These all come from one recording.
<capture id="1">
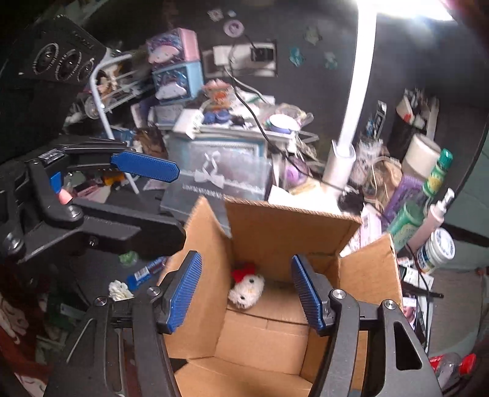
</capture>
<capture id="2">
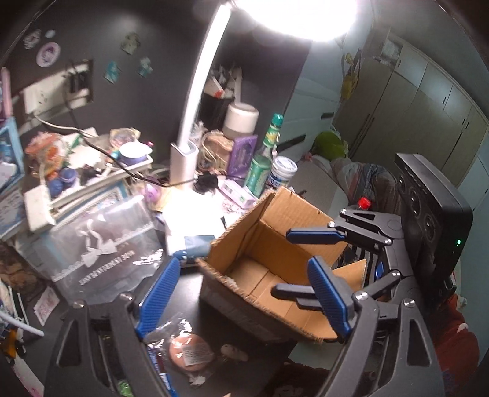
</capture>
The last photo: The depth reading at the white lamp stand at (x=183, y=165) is 0.388 m.
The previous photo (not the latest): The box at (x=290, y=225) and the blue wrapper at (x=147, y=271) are 0.276 m apart.
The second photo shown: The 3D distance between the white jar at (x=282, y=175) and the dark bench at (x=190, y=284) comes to 0.383 m.
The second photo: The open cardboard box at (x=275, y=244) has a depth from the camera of 0.327 m.
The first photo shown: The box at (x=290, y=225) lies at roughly 0.183 m from the camera.
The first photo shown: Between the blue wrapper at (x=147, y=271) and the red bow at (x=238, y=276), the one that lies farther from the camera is the blue wrapper.
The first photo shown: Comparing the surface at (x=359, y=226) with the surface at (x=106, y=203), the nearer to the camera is the surface at (x=359, y=226).
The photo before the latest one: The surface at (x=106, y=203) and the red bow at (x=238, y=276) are 0.471 m apart.
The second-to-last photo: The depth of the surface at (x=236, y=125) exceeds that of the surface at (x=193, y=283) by 0.247 m.
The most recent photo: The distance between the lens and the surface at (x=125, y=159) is 0.260 m.
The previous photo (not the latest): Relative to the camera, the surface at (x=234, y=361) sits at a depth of 0.203 m.
